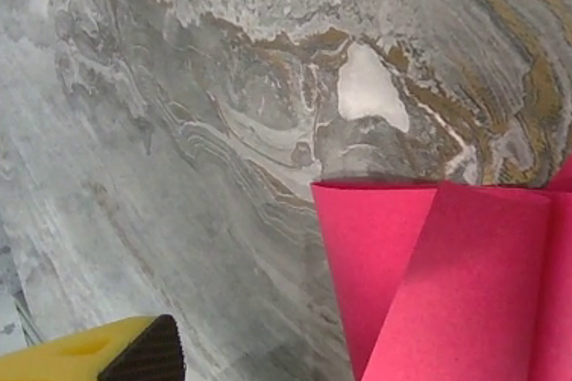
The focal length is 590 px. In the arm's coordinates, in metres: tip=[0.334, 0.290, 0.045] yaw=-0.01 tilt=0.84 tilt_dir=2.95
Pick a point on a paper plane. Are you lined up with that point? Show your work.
Paper plane: pixel (477, 313)
Where the gripper would land, going straight down: (446, 297)
Gap right in the image ~ 0.005 m
Gap up in the image ~ -0.002 m
Image right, in the arm's axes = (cos(yaw), sin(yaw)) = (cos(-0.01), sin(-0.01)) = (1.000, -0.010)
Image up, in the arm's axes = (-sin(yaw), cos(yaw)) = (0.010, 1.000)
Move = gap right * image right + gap up * image up = 0.005 * (1.000, -0.010) + (-0.002) * (0.010, 1.000) = (0.005, -0.002) m
Target = tip + move = (0.334, 0.290) + (0.005, -0.002) = (0.339, 0.288) m
Length of the move = sqrt(0.005**2 + (-0.002)**2) = 0.005 m
Lined up (within 0.02 m)? 0.005 < 0.02, so yes
